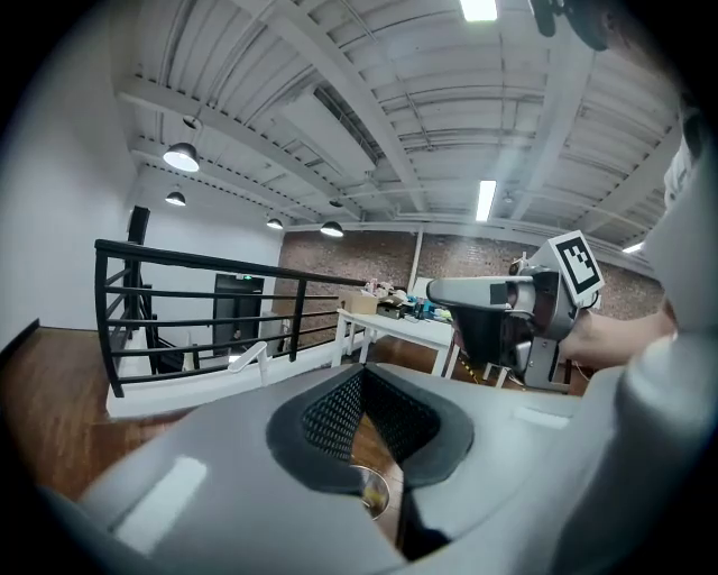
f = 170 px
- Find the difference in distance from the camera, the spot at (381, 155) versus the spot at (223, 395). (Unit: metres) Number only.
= 1.44
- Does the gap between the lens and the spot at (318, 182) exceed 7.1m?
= no
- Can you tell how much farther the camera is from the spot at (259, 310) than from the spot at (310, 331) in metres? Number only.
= 4.61
